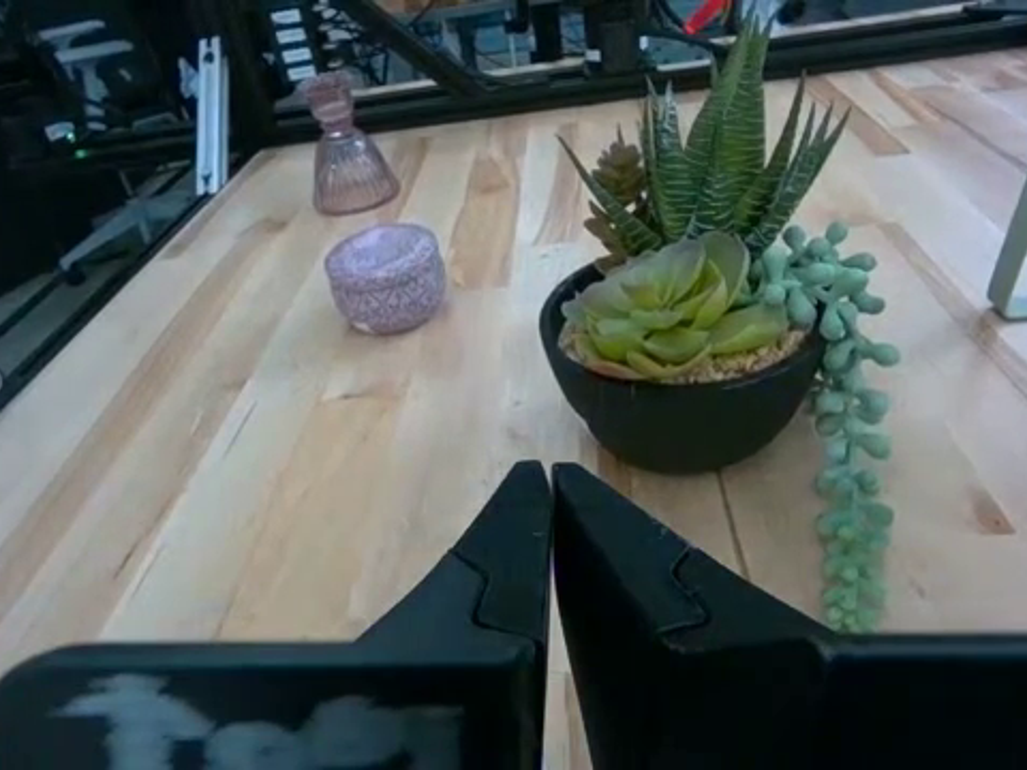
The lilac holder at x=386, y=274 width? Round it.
About 6 cm.
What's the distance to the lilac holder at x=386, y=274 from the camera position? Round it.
About 35 cm.
